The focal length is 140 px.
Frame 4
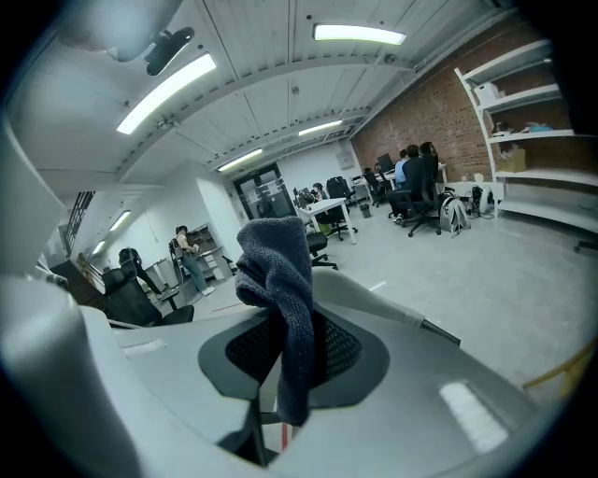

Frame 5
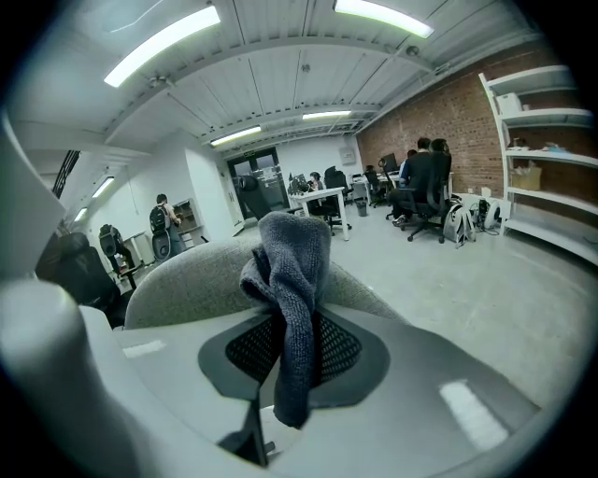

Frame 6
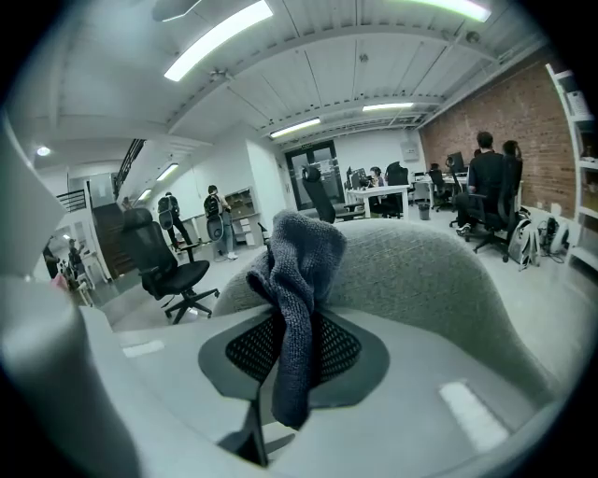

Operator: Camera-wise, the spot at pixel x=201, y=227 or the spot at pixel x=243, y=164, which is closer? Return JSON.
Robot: {"result": "spot at pixel x=243, y=164"}
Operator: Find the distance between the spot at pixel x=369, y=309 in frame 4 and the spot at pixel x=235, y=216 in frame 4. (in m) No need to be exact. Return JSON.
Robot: {"result_m": 4.5}
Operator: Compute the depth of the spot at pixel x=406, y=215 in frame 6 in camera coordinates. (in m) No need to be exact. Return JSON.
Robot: {"result_m": 1.5}
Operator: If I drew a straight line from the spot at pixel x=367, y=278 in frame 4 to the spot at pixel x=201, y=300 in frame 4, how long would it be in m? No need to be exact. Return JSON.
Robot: {"result_m": 2.8}
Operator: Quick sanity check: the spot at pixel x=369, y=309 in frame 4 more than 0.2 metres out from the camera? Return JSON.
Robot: {"result": true}
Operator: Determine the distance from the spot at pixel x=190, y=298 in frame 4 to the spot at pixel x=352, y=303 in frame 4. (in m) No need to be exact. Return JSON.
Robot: {"result_m": 3.4}
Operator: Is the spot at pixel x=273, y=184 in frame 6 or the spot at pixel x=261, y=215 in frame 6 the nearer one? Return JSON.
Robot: {"result": "spot at pixel x=261, y=215 in frame 6"}
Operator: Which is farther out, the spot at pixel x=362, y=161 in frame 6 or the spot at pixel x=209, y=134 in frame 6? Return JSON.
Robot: {"result": "spot at pixel x=362, y=161 in frame 6"}
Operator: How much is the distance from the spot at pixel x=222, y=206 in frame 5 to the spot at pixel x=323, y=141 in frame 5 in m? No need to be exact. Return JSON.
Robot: {"result_m": 3.9}
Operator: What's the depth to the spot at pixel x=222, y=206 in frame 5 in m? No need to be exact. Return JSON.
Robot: {"result_m": 3.6}
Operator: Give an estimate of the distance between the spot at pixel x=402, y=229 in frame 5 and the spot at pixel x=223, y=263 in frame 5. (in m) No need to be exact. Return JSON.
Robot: {"result_m": 2.3}
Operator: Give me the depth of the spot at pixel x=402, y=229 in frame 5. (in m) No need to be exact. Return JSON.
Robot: {"result_m": 1.8}
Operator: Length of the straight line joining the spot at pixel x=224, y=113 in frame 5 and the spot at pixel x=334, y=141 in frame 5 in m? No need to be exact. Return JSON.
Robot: {"result_m": 3.6}
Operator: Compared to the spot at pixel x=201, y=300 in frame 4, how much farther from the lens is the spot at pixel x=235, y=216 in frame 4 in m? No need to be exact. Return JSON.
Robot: {"result_m": 2.1}
